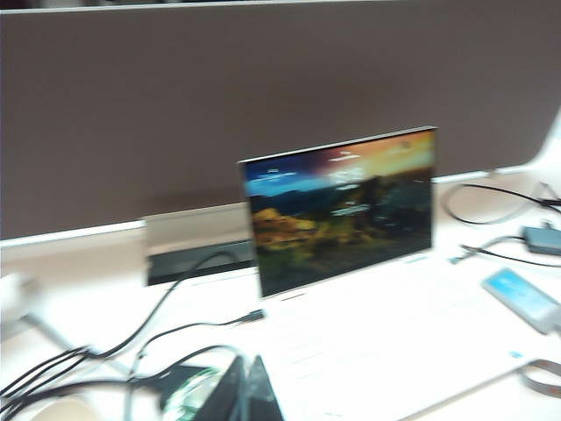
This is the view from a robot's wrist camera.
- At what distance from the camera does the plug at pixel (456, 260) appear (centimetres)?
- about 62.8 centimetres
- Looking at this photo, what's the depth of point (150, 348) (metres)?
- about 0.502 metres
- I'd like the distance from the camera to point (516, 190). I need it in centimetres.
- about 78.9 centimetres
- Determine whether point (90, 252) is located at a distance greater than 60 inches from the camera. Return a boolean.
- false
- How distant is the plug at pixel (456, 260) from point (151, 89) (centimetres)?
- about 51.9 centimetres
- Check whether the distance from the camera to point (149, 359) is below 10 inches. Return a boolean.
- false
